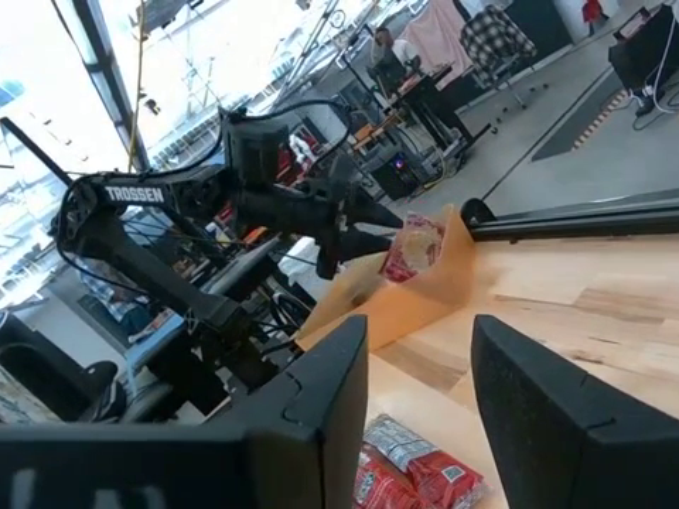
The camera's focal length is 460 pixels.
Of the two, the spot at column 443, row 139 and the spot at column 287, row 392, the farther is the spot at column 443, row 139.
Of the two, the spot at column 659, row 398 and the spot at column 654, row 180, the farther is the spot at column 654, row 180.
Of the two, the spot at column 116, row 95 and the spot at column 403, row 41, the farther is the spot at column 403, row 41.
